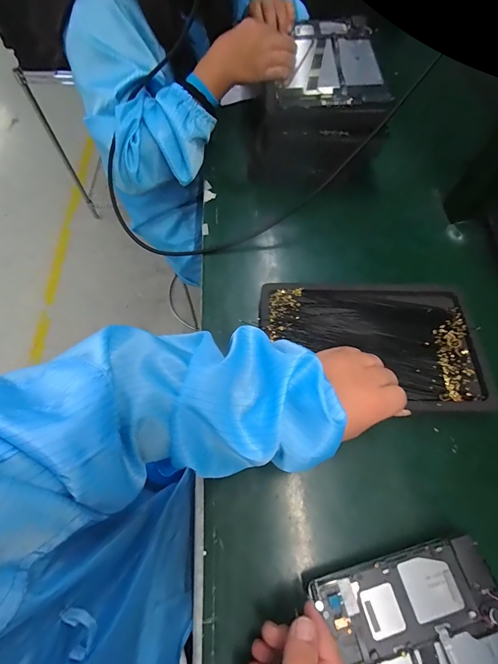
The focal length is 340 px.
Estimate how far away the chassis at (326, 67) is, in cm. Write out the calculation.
Opposite edges: (274, 94), (391, 94)
Real size ≈ 16.7 cm
Apparent size = 391 − 274 = 117 px
Distance from the camera = focal length × real size ÷ apparent size = 340 × 16.7 ÷ 117 = 48.5 cm
